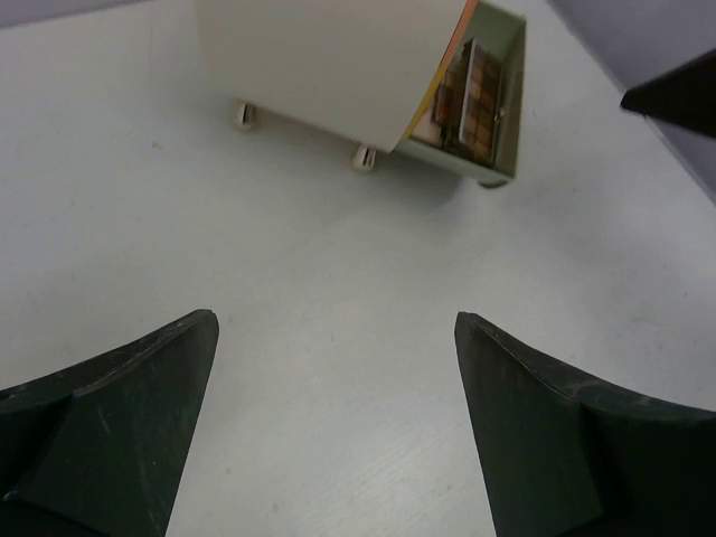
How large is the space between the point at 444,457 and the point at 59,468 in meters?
0.353

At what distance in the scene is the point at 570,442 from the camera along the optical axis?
2.82 inches

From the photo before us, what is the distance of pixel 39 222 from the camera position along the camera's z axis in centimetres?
35.8

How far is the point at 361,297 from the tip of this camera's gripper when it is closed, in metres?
0.258

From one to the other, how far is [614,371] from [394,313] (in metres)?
0.243

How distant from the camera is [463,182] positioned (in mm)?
481

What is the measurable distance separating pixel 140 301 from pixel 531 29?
61.0 centimetres

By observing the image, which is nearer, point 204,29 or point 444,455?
point 204,29

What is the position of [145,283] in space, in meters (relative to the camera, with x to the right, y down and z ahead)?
(-0.169, 0.009, 0.363)

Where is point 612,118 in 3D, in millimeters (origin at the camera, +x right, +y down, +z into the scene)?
(352, -207, 582)

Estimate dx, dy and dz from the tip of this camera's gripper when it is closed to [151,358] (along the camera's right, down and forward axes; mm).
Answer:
(-42, 4, -46)

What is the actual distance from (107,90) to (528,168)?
0.454 meters

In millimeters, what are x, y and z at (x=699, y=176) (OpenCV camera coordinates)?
(490, -135, 607)

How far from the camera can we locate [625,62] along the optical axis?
63.5 cm

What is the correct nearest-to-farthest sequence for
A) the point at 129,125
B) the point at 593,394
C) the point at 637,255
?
the point at 593,394, the point at 129,125, the point at 637,255

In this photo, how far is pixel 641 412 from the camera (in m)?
0.065

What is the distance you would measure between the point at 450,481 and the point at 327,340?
0.158 m

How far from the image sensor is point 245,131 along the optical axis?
0.435 m

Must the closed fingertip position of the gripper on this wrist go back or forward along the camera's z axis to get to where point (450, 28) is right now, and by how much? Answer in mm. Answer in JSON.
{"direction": "forward", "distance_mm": 115}

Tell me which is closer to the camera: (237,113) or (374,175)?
(237,113)

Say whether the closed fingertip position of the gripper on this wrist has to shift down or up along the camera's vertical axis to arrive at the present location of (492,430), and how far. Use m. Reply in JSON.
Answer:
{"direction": "down", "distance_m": 0.024}

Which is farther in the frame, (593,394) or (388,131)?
(388,131)

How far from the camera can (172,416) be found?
0.380 ft

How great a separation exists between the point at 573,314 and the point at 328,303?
26.2 centimetres

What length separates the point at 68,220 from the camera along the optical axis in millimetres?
364

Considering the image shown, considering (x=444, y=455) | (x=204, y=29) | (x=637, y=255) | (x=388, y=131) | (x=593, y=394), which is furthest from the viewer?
(x=637, y=255)

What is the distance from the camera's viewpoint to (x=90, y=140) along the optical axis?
39.2cm
